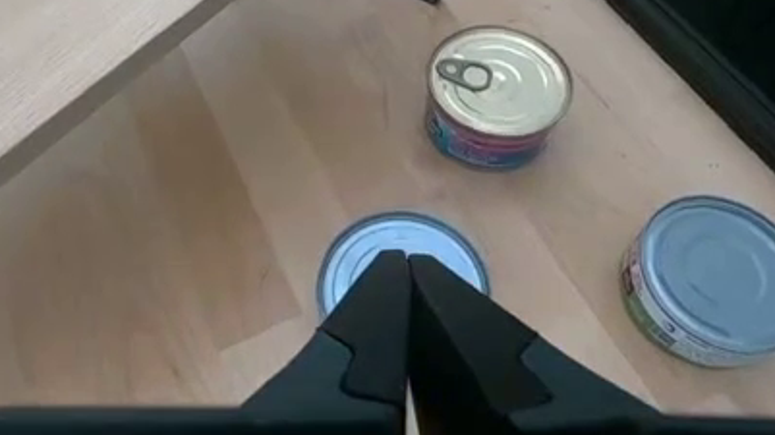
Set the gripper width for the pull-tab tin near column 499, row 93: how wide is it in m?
0.079
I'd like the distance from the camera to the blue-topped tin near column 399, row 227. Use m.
0.322
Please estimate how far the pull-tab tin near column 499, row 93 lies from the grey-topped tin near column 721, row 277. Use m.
0.147
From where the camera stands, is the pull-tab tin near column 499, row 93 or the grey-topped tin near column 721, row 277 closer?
grey-topped tin
